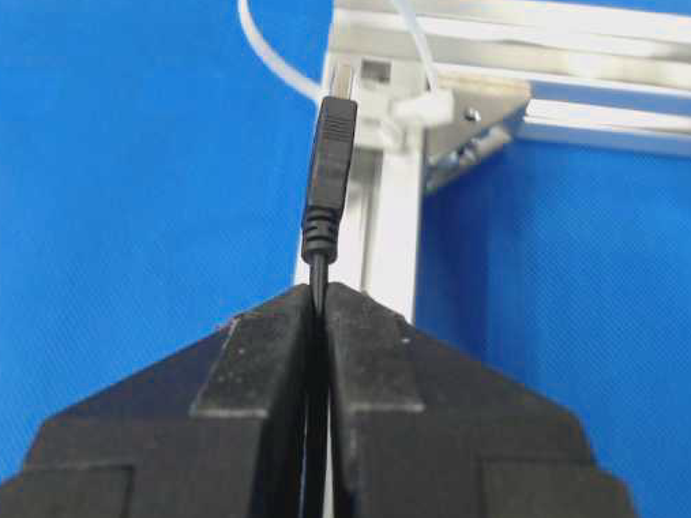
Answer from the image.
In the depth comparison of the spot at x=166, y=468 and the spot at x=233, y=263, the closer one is the spot at x=166, y=468.
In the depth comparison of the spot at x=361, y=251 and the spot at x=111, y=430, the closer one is the spot at x=111, y=430.
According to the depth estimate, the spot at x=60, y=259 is 24 centimeters from the camera.
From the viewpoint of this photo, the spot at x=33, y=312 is 23 centimeters away.
